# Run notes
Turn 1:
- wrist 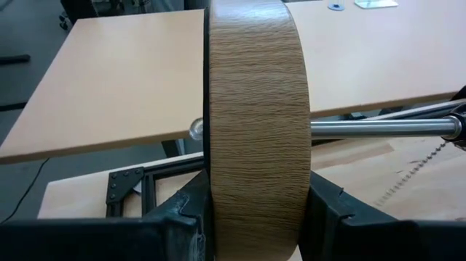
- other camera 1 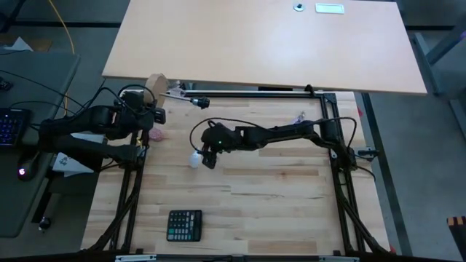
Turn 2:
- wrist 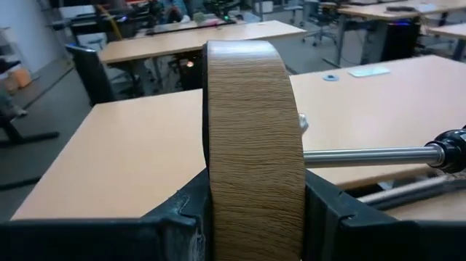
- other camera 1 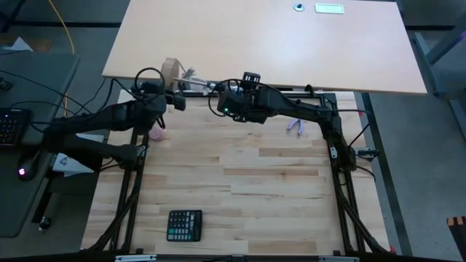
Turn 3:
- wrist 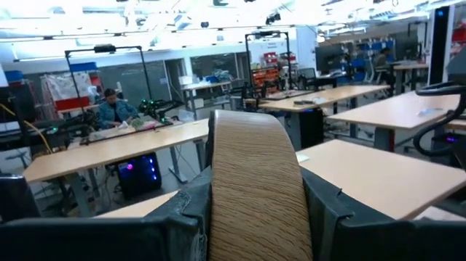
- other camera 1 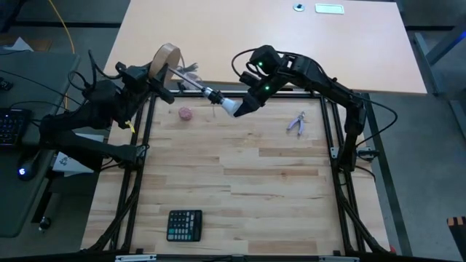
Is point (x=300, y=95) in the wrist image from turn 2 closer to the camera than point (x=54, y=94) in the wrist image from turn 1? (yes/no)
No.
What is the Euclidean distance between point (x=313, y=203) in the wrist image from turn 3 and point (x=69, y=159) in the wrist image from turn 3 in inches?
101.2
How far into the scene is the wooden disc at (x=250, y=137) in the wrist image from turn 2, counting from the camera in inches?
3.5
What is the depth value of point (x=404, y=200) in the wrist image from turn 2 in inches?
19.1
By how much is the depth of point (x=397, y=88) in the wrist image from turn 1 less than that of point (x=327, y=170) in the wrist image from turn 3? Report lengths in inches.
21.5
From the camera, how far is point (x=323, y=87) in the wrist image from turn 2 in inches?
40.4
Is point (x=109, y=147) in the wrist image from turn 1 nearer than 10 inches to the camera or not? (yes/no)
No.
